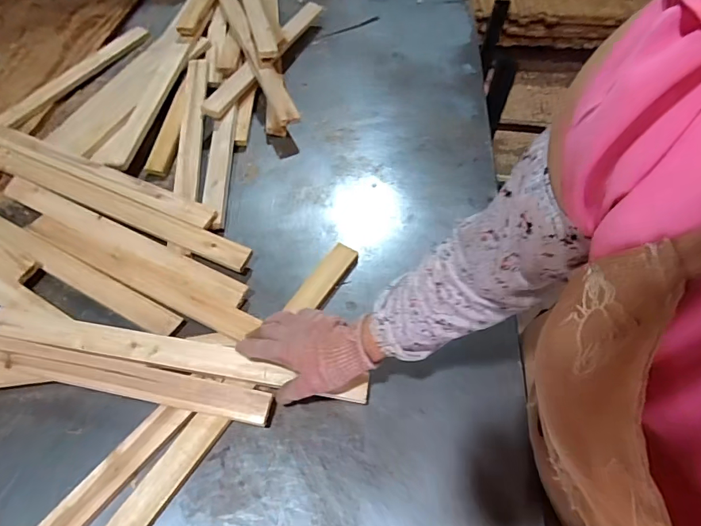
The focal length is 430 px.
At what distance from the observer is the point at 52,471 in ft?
1.718

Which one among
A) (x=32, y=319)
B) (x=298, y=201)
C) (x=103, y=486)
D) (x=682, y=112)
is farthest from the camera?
(x=298, y=201)

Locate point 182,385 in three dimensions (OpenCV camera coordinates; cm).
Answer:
(-21.7, 15.8, 55.5)

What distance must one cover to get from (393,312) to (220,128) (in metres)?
0.577

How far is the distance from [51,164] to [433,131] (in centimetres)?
72.0

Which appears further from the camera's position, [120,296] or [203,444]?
[120,296]

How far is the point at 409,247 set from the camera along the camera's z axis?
71.7cm

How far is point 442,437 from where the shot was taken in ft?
1.796

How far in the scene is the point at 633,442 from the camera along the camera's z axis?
0.589ft

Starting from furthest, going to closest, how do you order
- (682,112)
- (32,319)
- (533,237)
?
(32,319) > (533,237) > (682,112)

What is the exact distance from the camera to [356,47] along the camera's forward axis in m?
1.047

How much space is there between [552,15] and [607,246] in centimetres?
195.9

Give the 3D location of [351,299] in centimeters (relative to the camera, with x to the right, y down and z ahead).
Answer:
(0.2, 5.6, 66.5)

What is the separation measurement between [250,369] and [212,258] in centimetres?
20.1

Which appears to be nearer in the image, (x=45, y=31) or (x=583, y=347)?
(x=583, y=347)

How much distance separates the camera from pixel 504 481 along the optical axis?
51.9 centimetres

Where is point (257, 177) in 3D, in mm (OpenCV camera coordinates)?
(-174, -160, 810)

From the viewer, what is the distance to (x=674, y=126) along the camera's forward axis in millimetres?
177

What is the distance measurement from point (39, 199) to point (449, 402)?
2.415 feet

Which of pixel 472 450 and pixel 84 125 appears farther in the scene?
pixel 84 125

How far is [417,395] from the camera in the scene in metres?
0.577

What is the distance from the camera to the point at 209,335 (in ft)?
2.008

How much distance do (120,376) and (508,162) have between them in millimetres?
1596
